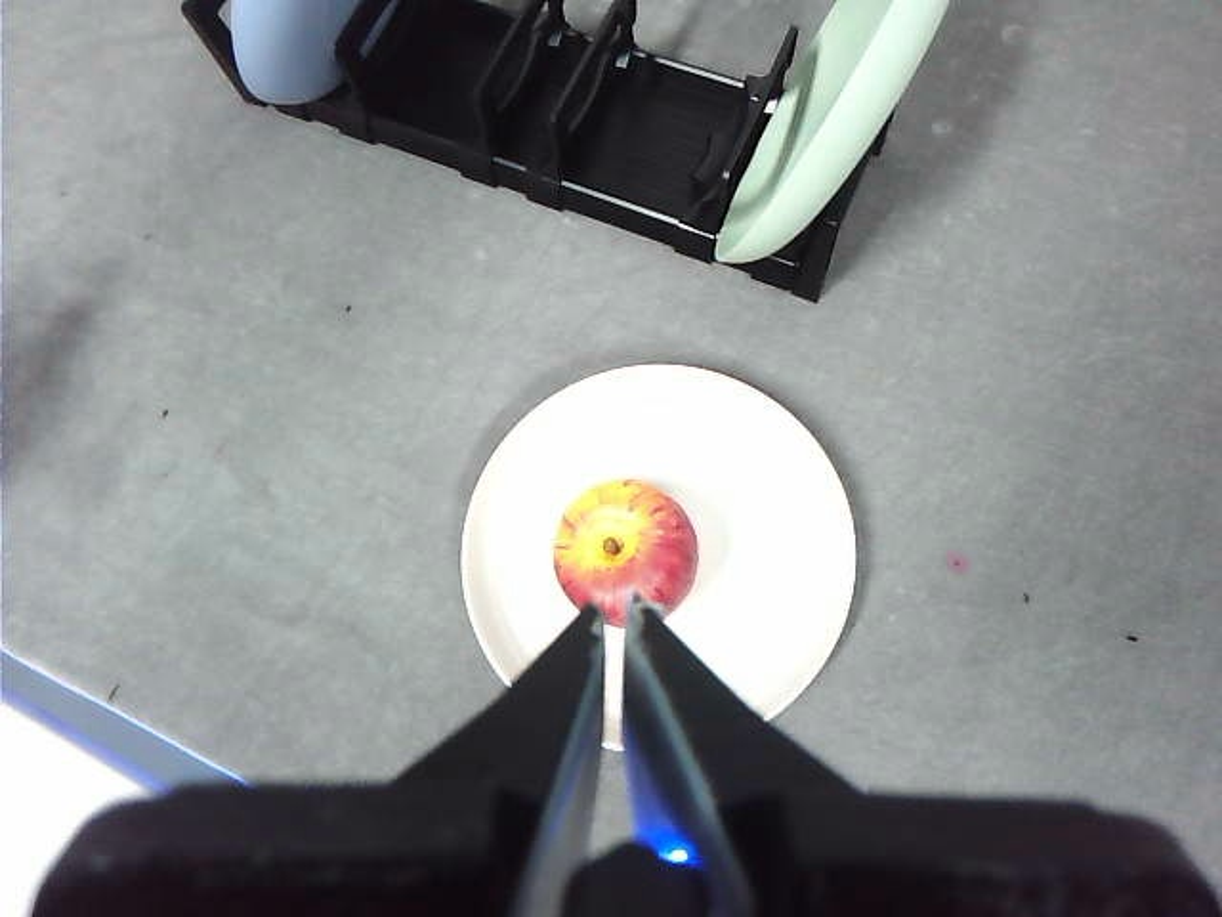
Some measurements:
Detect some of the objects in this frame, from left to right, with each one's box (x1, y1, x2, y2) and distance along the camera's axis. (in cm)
- black dish rack: [181, 0, 886, 302]; 53.2 cm
- white plate: [460, 365, 855, 718]; 45.0 cm
- red apple: [554, 480, 697, 627]; 40.7 cm
- light green plate: [716, 0, 947, 264]; 34.5 cm

